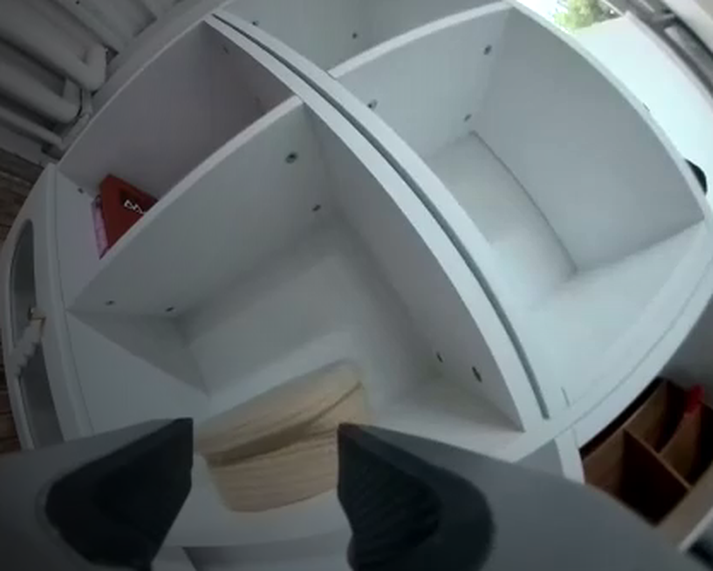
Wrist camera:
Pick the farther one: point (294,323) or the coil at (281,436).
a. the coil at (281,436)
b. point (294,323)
b.
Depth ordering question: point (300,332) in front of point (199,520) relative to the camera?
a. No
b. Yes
a.
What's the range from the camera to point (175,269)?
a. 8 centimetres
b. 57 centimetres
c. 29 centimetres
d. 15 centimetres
c.
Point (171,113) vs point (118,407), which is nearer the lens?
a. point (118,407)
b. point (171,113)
a.
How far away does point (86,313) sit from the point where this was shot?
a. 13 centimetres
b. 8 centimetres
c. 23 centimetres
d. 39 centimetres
c.
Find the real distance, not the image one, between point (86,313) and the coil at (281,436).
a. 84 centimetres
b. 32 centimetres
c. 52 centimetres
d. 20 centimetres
b.
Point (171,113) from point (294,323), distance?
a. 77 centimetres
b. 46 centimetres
b.
